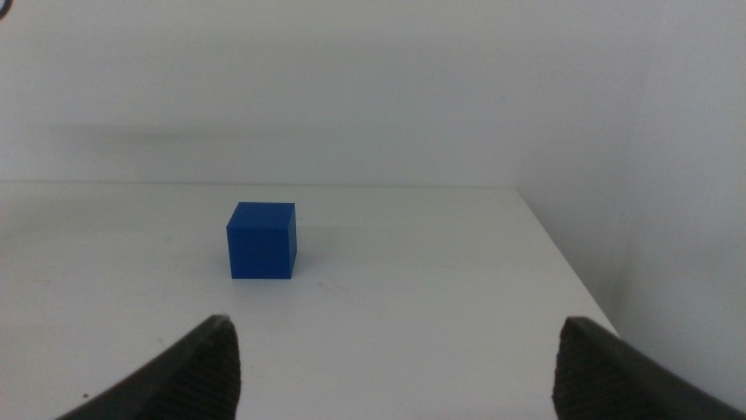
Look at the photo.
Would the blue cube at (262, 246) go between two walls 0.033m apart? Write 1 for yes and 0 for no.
0

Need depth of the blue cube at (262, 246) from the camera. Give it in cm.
45.0

